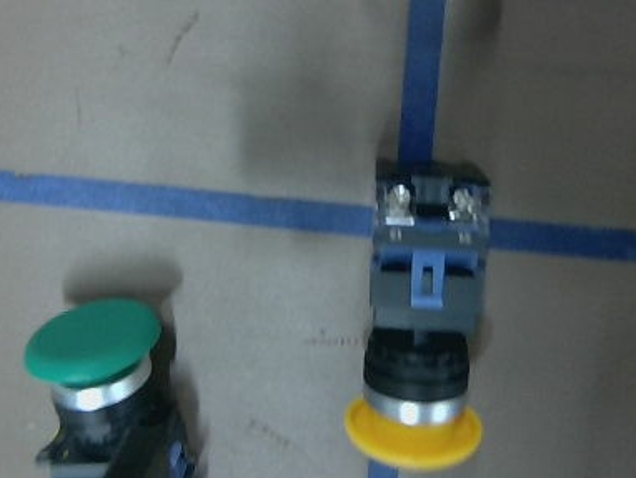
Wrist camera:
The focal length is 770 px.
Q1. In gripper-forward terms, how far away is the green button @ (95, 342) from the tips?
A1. about 2.3 inches

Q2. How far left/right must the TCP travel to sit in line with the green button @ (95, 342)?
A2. left 3.2 inches

